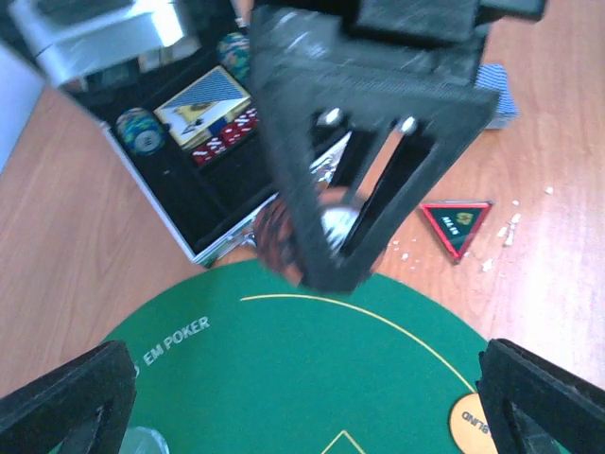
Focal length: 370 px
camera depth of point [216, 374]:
33.7 cm
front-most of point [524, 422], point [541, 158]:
point [524, 422]
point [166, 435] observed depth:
32.8 cm
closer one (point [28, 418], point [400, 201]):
point [28, 418]
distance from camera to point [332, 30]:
9.1 cm
